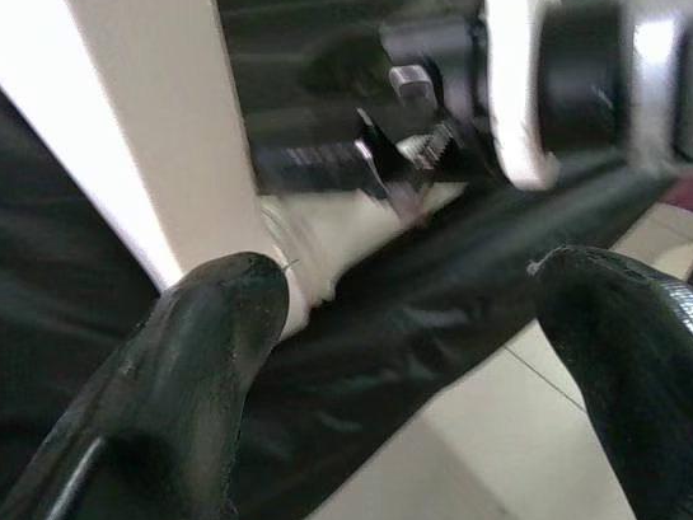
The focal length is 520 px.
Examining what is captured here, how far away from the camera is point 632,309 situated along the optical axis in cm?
7.0

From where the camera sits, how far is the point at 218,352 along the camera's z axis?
69 millimetres

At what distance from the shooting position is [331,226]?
239 mm

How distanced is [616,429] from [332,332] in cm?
15.9

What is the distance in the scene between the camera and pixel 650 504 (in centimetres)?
6.5

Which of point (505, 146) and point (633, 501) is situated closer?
point (633, 501)

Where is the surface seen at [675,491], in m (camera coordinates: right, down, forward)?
(0.040, 0.028, 0.061)

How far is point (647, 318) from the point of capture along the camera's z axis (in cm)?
6.7

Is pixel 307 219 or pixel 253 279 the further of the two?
pixel 307 219

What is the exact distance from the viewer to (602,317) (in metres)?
0.077

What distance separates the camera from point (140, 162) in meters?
0.146

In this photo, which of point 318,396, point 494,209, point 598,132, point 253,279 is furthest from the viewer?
point 494,209

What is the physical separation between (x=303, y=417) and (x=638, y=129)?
149 millimetres

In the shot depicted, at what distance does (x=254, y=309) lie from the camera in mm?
85

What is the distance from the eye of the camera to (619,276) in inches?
2.96

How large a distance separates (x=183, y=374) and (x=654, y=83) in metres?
0.133

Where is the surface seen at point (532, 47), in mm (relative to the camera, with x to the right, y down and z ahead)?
(50, -57, 135)

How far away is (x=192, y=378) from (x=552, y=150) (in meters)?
0.126

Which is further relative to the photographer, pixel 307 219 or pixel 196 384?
pixel 307 219

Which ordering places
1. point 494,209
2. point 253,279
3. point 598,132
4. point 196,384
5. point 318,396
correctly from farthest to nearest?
1. point 494,209
2. point 318,396
3. point 598,132
4. point 253,279
5. point 196,384

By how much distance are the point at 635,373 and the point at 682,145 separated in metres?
0.096

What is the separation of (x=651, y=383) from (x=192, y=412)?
5.8 cm

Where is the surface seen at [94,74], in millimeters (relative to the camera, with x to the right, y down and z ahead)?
(-58, -43, 120)
